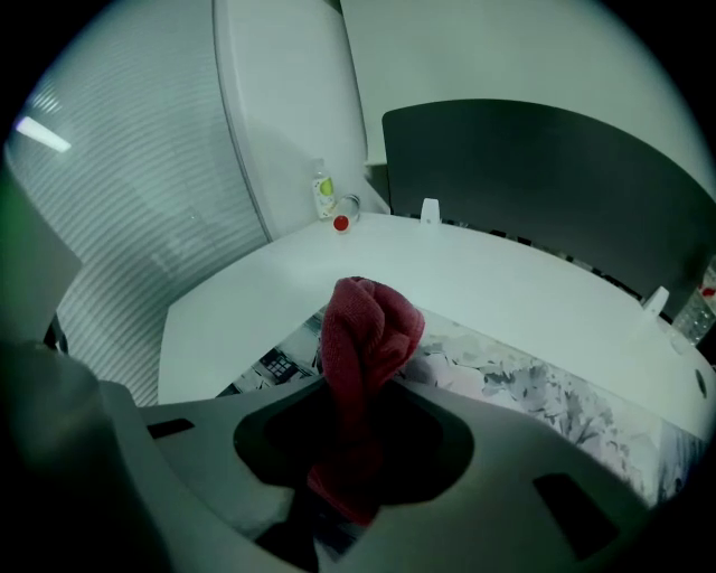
The distance between the lens and the red cloth at pixel <366, 318> is 0.087 m.
By my estimate, the spot at <448, 143> is 0.232 m from the camera.
In this photo, of the spot at <354, 393> and the spot at <294, 339>, the more distant one is the spot at <294, 339>.
From the camera's viewpoint, the farther of the spot at <378, 147> and the spot at <397, 337> is the spot at <378, 147>.
Looking at the spot at <232, 227> and the spot at <338, 167>, the camera sits closer to the spot at <232, 227>.
The vector from the red cloth at pixel <366, 318> to the spot at <232, 227> has a length of 0.492 m.
Between the spot at <354, 393> and the spot at <294, 339>, the distance is 0.113 m.
